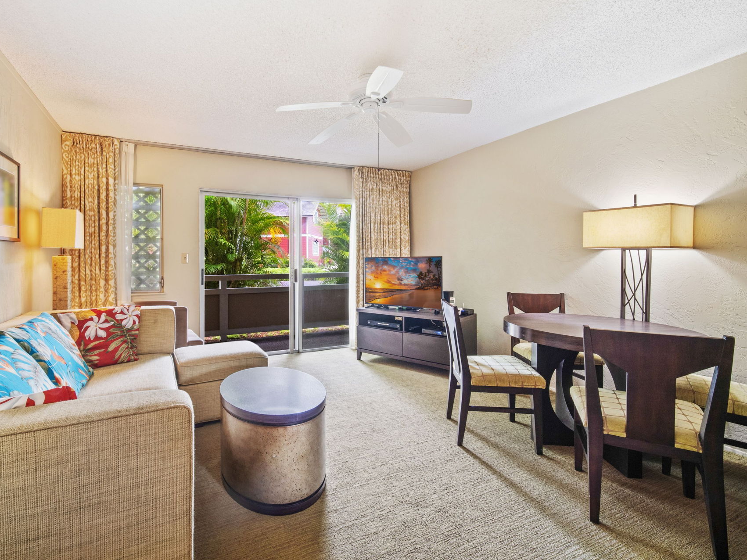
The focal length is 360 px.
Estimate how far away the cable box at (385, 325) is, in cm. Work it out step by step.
Edge pixels: (366, 322), (401, 326)
Actual span ≈ 40.7 cm
Span in the image = √((401 - 366)² + (326 - 322)²) = 35 px
Distance from the camera = focal length · actual span / span in the image = 360 · 40.7 / 35 = 418.6 cm
